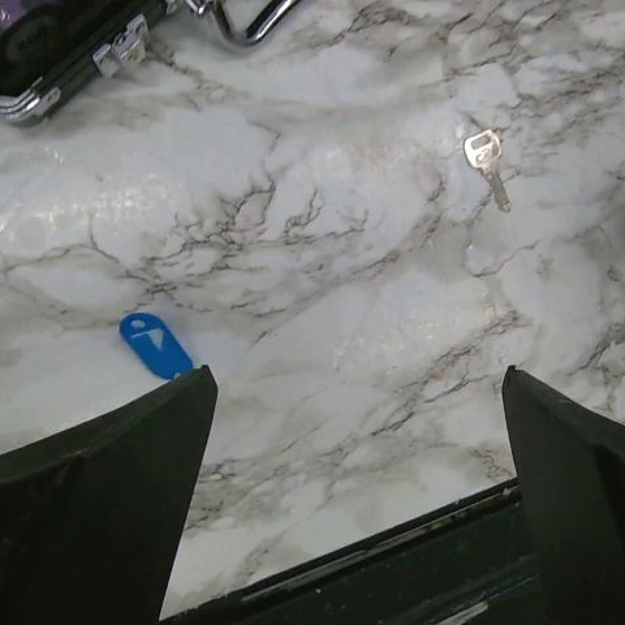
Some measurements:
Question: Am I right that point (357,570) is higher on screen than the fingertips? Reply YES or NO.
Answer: NO.

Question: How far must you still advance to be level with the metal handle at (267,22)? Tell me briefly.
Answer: About 7.9 inches, forward only.

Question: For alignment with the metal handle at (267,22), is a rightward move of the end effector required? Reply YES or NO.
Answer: NO.

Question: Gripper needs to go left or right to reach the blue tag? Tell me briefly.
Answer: Left, as far as I can tell.

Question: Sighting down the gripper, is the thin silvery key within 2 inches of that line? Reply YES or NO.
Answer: NO.

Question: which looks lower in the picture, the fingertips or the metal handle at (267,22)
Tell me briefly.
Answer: The fingertips are lower in the picture.

